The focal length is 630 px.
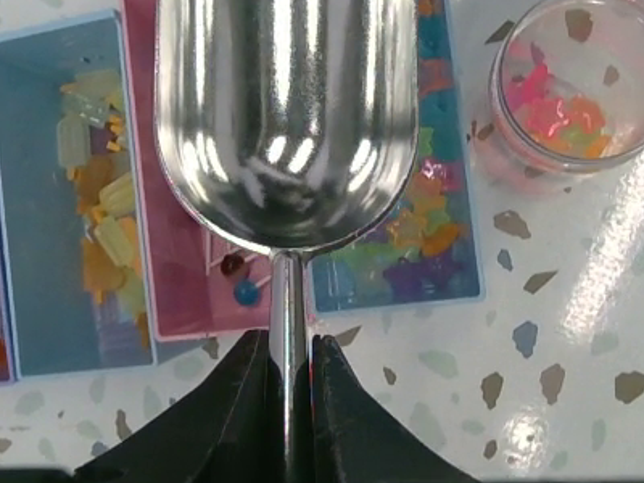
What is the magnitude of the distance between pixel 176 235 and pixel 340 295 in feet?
0.299

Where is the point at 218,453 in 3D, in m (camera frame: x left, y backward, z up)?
(0.013, -0.080, -0.027)

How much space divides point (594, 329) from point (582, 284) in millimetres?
24

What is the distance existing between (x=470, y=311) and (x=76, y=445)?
0.796 feet

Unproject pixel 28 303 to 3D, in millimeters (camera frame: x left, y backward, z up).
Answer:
(145, -309, -31)

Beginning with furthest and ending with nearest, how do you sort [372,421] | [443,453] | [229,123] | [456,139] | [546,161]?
[443,453] > [456,139] > [546,161] > [229,123] > [372,421]

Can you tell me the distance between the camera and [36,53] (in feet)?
1.036

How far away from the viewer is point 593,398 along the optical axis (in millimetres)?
320

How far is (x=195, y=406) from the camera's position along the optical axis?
99mm

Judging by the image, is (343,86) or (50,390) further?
(50,390)

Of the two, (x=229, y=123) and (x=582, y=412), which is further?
(x=582, y=412)

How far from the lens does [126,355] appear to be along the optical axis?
334 millimetres

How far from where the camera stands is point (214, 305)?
35.1cm

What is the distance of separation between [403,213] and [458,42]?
0.097 meters

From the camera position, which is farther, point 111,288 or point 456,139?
point 111,288

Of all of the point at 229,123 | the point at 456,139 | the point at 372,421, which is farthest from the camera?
the point at 456,139

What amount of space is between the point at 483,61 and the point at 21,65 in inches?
9.50

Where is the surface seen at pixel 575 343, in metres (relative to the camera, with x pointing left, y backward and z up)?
(-0.131, -0.322, -0.053)

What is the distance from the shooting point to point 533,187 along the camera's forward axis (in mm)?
325

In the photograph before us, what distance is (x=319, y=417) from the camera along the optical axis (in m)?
0.101

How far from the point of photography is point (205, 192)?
0.134 m

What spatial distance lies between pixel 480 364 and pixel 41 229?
0.240 m

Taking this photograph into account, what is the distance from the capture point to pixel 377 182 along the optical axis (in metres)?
0.135
